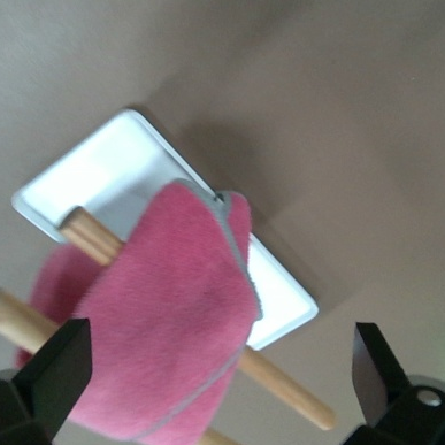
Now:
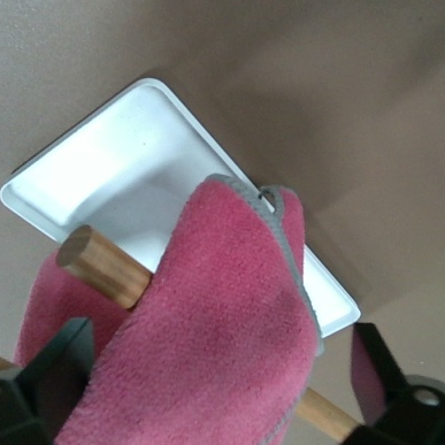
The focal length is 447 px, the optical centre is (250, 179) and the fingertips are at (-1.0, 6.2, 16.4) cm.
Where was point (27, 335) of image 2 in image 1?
[35, 299]
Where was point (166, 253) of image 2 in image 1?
[133, 228]
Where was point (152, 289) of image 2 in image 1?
[122, 250]
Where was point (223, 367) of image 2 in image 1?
[176, 312]
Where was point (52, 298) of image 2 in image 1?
[53, 277]
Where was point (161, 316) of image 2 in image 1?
[129, 269]
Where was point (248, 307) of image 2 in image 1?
[195, 270]
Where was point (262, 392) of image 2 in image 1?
[208, 337]
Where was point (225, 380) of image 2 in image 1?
[178, 323]
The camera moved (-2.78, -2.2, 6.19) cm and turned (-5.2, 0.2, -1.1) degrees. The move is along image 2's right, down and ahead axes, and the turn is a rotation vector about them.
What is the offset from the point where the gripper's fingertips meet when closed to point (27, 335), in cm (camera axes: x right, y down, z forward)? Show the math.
Match in image 1: (35, 299)
Lens distortion: small
Corrected for the turn = (35, 299) rotated by (5.2, -0.2, 1.1) degrees = (35, 253)
Parallax in y = 253 - 335 = -82 px
Pixels from centre = 253 - 179 = 74 px
Depth = (focal length · move down - pixels from centre · move ahead) / parallax = (447 · (-2.2) - 74 · 6.19) / (-82) = (-983.4 - 458.06) / (-82) = -1441.46 / (-82) = 17.6 cm
Right of the camera = (x - centre x) · depth / focal length = (27 - 250) · 17.6 / 447 = -8.8 cm
Down from the camera = (y - centre y) · depth / focal length = (335 - 179) · 17.6 / 447 = 6.1 cm
Offset = (right, down, depth) - fingertips = (-8.8, 6.1, 17.6) - (-1.0, 6.2, 16.4) = (-7.8, -0.1, 1.2) cm
Between the fingers? no
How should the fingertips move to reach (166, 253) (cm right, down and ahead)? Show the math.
Match in image 1: (133, 228)
Lens distortion: small
Corrected for the turn = (133, 228) rotated by (5.2, -0.2, 1.1) degrees = (131, 185)
Parallax in y = 185 - 253 = -68 px
Pixels from centre = 185 - 179 = 6 px
Depth = (focal length · move down - pixels from centre · move ahead) / parallax = (447 · (-2.2) - 6 · 6.19) / (-68) = (-983.4 - 37.14) / (-68) = -1020.54 / (-68) = 15.0 cm
Right of the camera = (x - centre x) · depth / focal length = (166 - 250) · 15.0 / 447 = -2.8 cm
Down from the camera = (y - centre y) · depth / focal length = (253 - 179) · 15.0 / 447 = 2.5 cm
Offset = (right, down, depth) - fingertips = (-2.8, 2.5, 15.0) - (-1.0, 6.2, 16.4) = (-1.8, -3.7, -1.4) cm
Between the fingers? no
